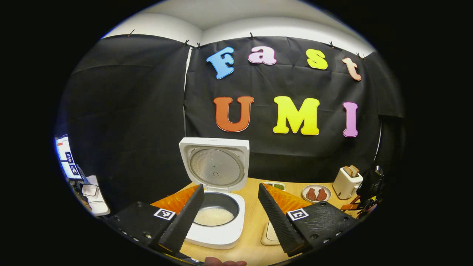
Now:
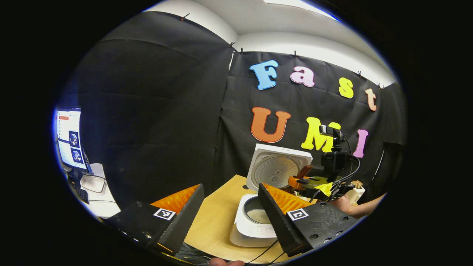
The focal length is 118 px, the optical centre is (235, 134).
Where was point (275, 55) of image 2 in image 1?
[230, 42]
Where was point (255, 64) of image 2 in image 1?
[212, 54]
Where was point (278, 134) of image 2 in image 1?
[244, 121]
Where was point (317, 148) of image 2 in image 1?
[295, 131]
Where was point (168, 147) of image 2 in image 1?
[140, 152]
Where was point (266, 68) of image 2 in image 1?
[222, 56]
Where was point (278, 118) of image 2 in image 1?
[240, 104]
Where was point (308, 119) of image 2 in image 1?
[276, 99]
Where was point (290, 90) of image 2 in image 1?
[250, 72]
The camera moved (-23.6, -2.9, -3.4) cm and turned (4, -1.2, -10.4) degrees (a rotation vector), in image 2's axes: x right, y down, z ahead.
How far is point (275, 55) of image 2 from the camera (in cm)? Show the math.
Match in image 1: (230, 42)
Lens distortion: too large to triangulate
Depth ≈ 83.7 cm
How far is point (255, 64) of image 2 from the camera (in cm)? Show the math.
Match in image 1: (212, 54)
Lens distortion: too large to triangulate
Depth ≈ 90.2 cm
